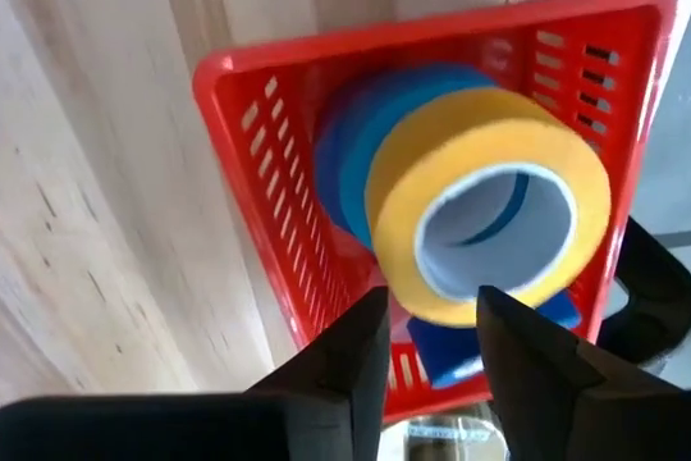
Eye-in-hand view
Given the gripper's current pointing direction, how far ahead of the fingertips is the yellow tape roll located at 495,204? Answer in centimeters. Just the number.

1.9

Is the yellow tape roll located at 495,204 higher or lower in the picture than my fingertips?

higher

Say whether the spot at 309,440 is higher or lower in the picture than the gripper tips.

lower

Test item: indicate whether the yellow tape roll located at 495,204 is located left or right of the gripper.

right

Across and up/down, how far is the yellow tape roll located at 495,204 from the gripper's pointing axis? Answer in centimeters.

1.7 right, then 2.1 up

